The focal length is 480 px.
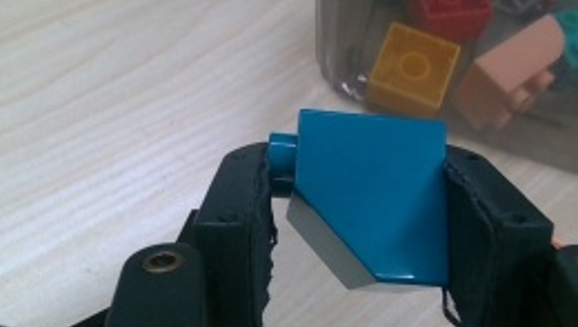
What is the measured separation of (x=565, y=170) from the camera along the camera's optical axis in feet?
0.700

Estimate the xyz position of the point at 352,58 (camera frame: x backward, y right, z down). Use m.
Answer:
(-0.198, 0.026, -0.043)

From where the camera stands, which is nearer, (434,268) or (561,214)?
(434,268)

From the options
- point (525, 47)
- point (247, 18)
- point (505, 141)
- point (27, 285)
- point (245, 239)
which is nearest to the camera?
point (245, 239)

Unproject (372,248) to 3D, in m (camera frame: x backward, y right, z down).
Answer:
(-0.091, 0.016, 0.016)

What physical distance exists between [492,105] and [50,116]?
0.631 ft

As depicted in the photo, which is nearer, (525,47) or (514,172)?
(525,47)

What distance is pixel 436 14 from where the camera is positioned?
6.12 inches

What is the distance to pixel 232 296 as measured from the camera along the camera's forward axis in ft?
0.244

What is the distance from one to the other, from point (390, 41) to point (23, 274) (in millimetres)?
166

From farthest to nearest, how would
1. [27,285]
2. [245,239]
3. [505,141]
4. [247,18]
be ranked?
[247,18] → [505,141] → [27,285] → [245,239]

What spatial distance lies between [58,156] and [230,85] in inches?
3.22

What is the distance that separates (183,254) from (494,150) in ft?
0.611

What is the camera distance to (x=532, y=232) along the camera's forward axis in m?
0.072

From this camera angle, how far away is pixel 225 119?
0.732 ft

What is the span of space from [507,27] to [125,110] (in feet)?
0.536

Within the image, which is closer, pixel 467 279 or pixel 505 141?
pixel 467 279

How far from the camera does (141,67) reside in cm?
23.5

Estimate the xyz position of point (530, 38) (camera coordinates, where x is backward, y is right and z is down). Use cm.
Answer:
(-14.7, 7.6, -3.9)

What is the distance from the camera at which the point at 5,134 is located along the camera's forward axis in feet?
0.715

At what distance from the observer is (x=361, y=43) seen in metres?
0.185

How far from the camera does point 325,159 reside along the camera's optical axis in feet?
0.325

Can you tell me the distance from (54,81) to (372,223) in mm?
194
